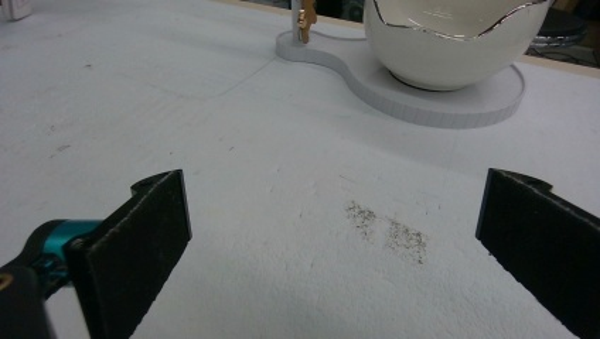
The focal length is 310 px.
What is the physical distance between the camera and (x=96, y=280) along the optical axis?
0.186 feet

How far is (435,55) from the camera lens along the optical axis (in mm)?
226

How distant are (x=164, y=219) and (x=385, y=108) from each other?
22.4 centimetres

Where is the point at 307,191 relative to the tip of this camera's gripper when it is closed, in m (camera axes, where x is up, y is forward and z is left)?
(-0.006, 0.090, 0.003)

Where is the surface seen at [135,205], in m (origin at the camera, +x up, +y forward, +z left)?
(-0.008, 0.070, 0.038)

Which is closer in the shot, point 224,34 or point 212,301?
point 212,301

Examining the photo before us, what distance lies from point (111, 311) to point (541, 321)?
0.180 m

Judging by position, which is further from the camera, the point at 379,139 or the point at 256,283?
the point at 379,139

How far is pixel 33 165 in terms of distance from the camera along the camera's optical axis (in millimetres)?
216

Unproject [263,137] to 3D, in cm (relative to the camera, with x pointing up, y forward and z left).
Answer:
(2.6, 24.2, 2.8)

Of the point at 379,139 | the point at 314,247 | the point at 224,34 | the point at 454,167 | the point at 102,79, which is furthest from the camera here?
the point at 224,34

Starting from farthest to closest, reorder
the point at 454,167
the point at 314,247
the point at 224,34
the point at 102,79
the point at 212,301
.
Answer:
the point at 224,34
the point at 102,79
the point at 454,167
the point at 314,247
the point at 212,301

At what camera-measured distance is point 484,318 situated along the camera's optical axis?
0.477 ft

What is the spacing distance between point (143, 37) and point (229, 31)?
108mm

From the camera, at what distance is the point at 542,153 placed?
0.761ft

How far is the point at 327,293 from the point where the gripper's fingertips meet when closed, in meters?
0.068

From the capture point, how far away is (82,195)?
19.7 centimetres

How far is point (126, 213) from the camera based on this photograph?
6.7cm

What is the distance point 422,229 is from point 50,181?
244 millimetres

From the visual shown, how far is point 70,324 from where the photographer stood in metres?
0.138

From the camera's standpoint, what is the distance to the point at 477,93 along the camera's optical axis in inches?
10.56

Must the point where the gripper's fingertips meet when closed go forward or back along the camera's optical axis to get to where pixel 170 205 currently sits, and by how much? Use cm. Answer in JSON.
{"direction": "back", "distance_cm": 2.8}

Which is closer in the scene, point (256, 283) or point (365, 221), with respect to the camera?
point (256, 283)

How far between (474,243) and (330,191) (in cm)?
8.9

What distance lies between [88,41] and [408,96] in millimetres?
383

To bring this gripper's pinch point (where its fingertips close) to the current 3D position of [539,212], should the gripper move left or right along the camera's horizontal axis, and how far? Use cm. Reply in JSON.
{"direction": "right", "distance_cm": 5.0}

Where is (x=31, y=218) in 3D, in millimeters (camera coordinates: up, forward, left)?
(-29, 184, 161)
